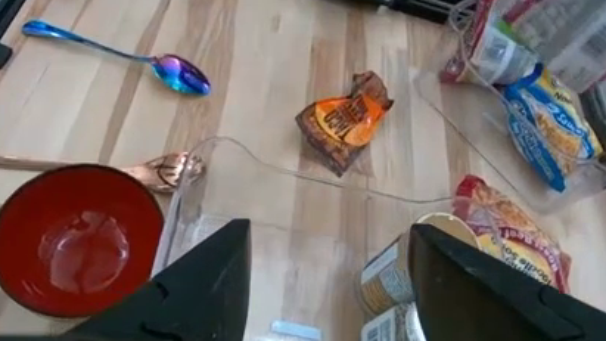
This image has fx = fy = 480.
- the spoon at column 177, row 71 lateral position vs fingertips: 12.5 cm left.
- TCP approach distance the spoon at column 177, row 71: 39.9 cm.
